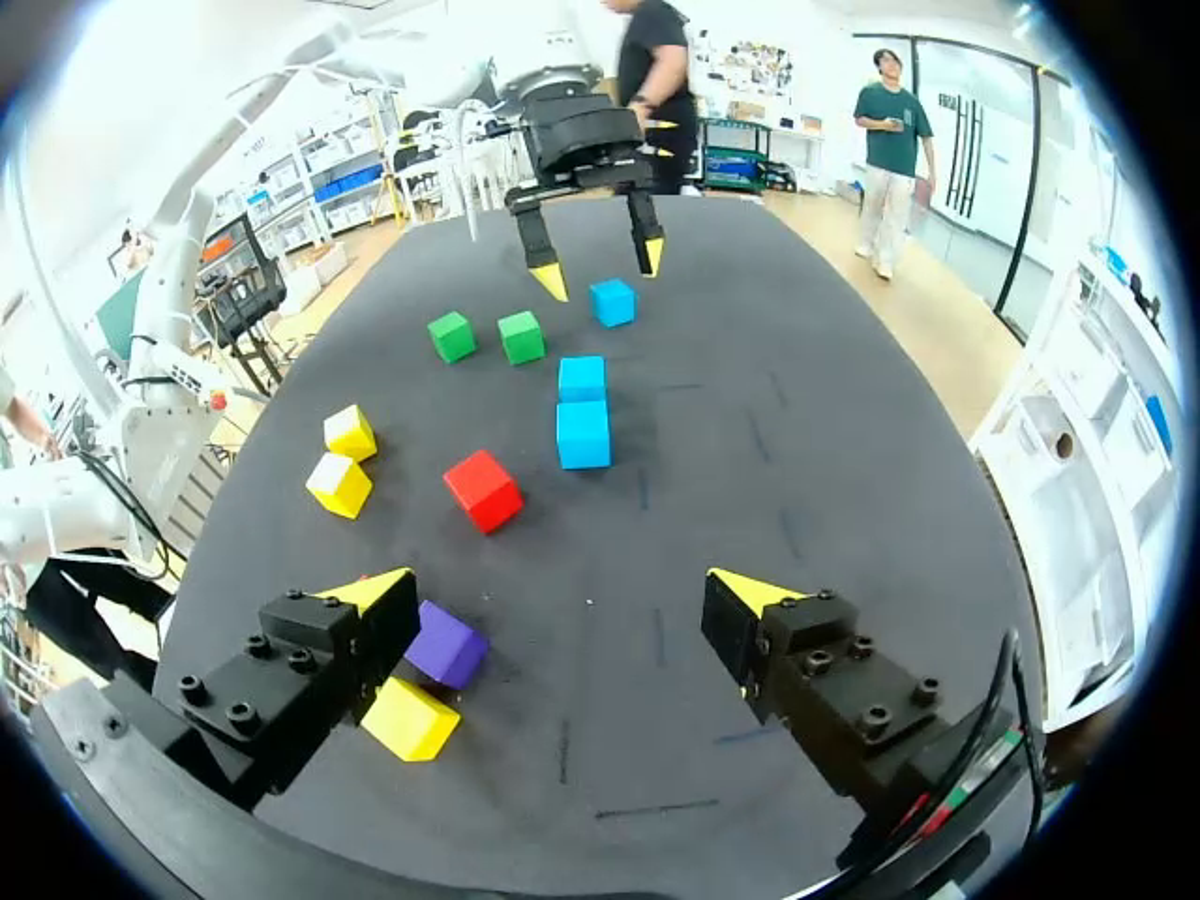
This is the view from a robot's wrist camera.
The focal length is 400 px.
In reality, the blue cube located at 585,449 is 2.9 cm wide.
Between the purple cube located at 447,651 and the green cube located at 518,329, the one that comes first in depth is the purple cube.
